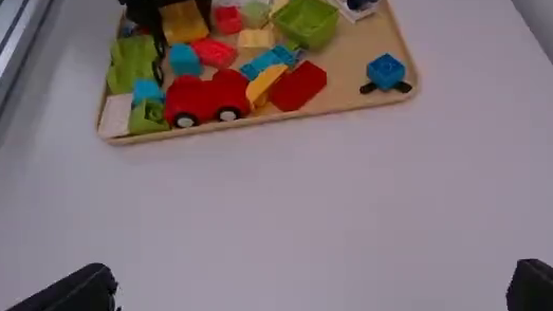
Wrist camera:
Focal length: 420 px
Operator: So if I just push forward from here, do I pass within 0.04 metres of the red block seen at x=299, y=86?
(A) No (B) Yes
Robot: A
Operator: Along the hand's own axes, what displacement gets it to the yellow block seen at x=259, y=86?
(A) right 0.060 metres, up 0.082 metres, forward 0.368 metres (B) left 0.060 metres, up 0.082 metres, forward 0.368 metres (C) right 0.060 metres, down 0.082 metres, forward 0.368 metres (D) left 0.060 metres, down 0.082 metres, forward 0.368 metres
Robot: D
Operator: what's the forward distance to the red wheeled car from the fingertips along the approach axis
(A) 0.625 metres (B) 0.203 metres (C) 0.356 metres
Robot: C
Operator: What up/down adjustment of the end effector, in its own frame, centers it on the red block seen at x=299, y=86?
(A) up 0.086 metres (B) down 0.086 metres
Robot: B
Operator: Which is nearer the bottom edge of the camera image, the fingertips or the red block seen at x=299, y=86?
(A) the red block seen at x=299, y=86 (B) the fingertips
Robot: B
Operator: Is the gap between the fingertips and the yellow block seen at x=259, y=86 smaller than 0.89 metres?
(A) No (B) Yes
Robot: B
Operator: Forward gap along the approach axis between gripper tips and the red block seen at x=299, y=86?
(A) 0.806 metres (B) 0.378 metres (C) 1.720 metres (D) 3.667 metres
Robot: B
